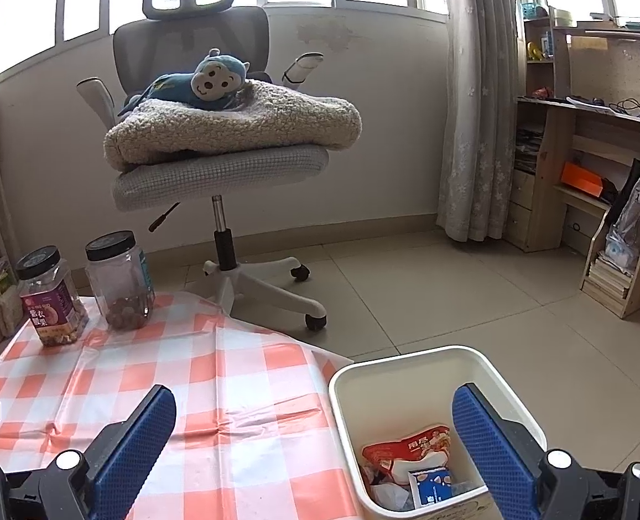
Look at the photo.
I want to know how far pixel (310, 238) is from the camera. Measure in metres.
1.53 metres
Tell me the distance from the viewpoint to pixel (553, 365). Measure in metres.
0.74 metres
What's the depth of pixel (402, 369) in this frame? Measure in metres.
0.45 metres
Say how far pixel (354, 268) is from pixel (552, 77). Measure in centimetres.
148 centimetres
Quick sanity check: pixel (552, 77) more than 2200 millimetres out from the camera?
No
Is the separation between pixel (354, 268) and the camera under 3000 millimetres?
Yes
